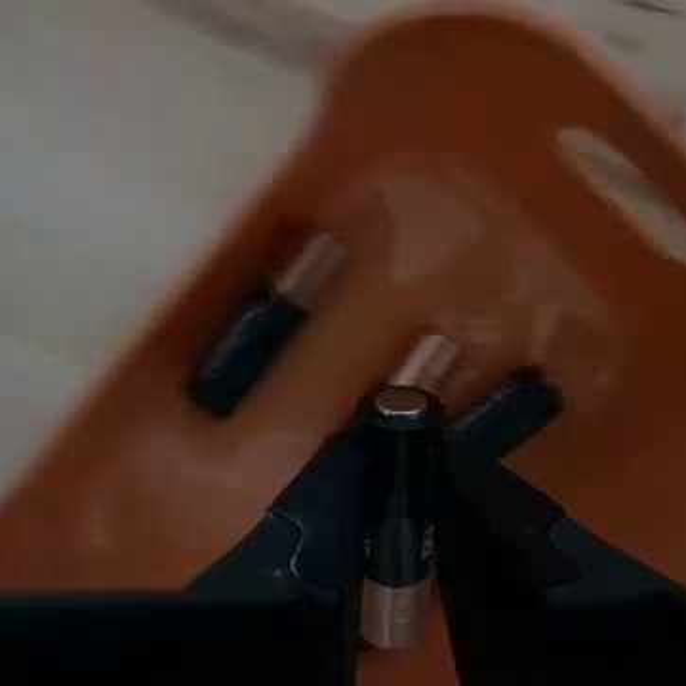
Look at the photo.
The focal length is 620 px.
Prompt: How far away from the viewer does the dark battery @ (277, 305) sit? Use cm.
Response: 14.8

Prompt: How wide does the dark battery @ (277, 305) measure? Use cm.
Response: 1.5

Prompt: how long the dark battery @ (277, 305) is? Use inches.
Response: 2.1

